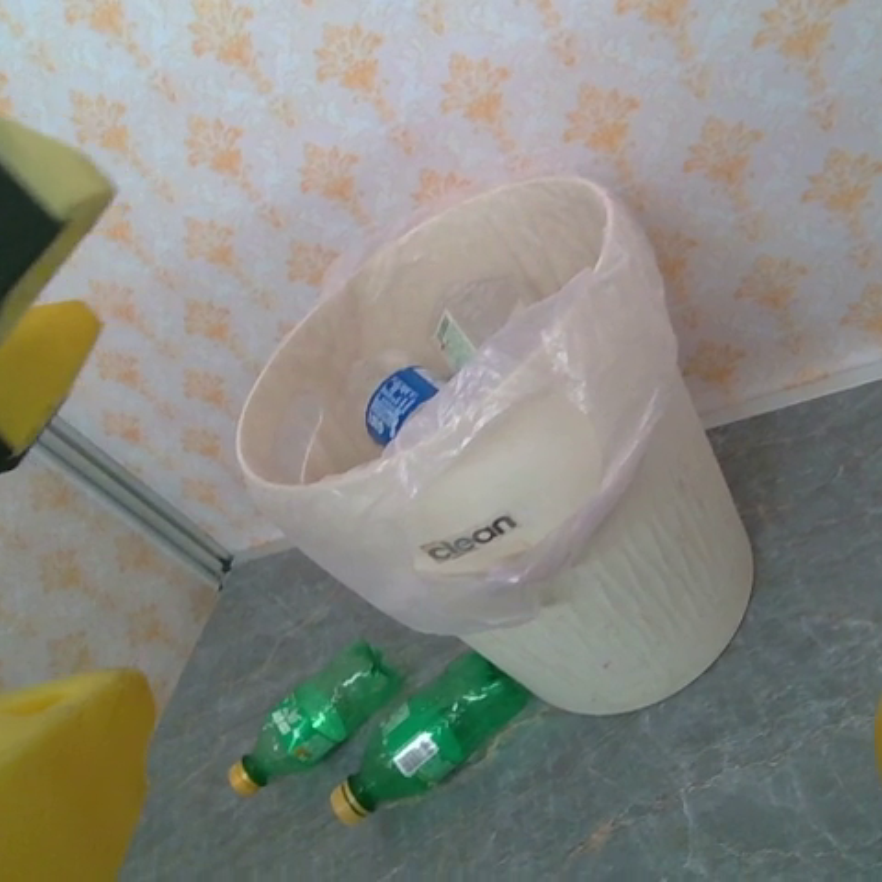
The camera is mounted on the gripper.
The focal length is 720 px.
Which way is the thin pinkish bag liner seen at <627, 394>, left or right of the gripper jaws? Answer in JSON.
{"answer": "right"}
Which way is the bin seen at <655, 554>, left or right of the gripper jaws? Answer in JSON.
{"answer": "right"}
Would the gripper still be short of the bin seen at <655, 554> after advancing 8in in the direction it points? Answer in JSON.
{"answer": true}
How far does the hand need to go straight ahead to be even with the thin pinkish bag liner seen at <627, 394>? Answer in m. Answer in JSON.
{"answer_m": 0.226}
